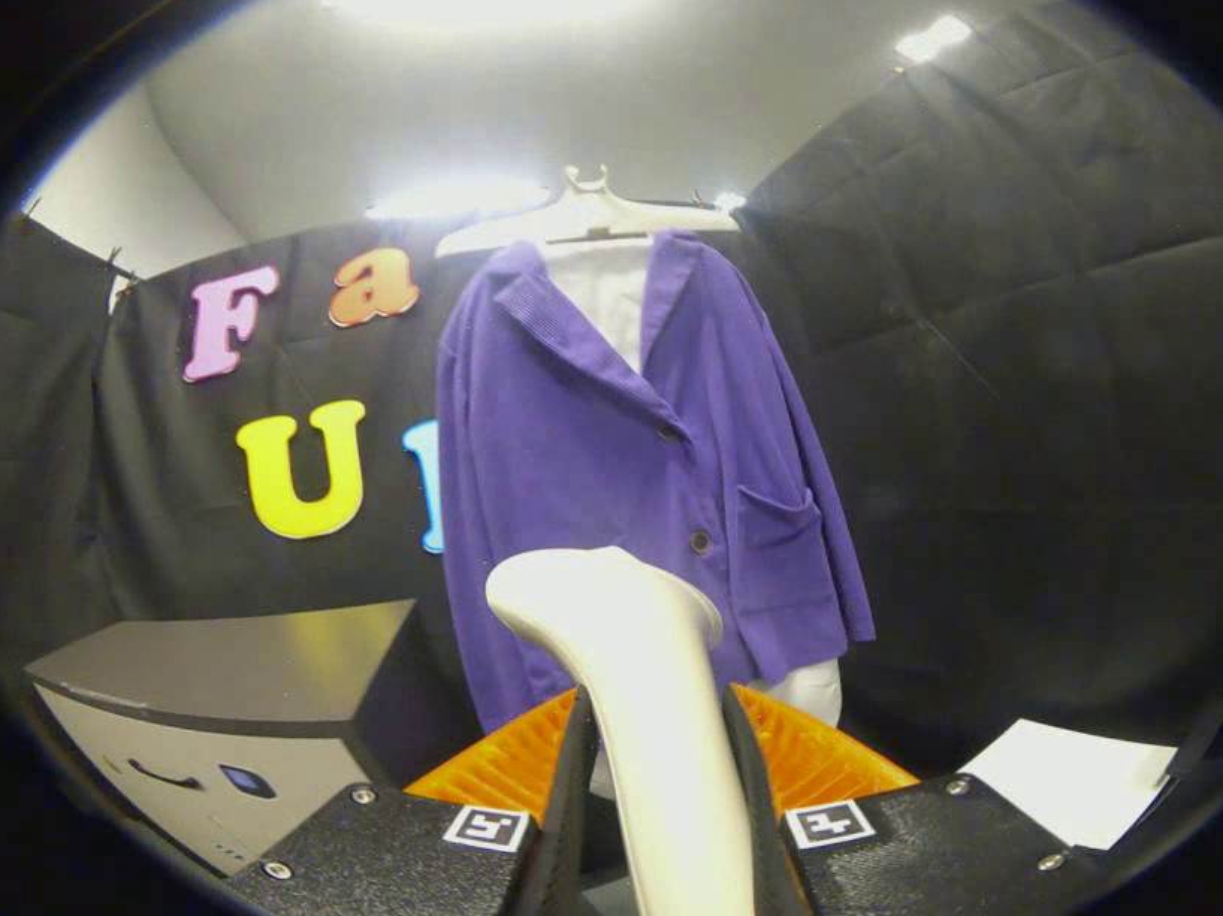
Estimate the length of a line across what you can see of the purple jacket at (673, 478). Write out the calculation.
Actual size ~ 40.8 cm
Endpoints: (439, 484), (831, 475)
Apparent size = sqrt((831 - 439)**2 + (484 - 475)**2) = 392 px
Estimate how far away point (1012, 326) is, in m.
0.566
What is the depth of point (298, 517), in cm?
83.1
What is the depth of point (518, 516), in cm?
43.9
